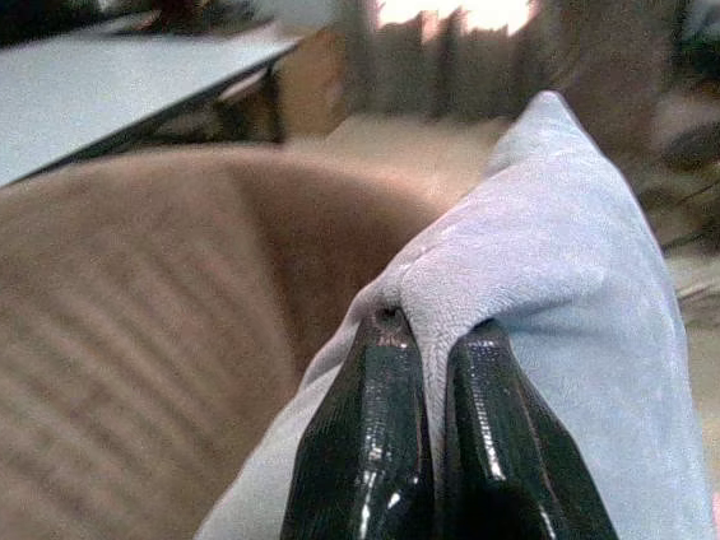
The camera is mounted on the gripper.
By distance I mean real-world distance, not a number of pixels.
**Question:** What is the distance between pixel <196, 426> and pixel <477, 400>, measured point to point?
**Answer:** Around 47.5 centimetres, point to point.

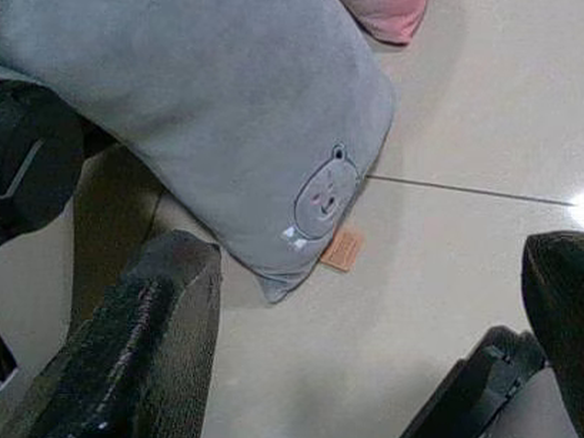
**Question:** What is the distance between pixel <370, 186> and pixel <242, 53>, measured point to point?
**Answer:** Around 22.3 centimetres, point to point.

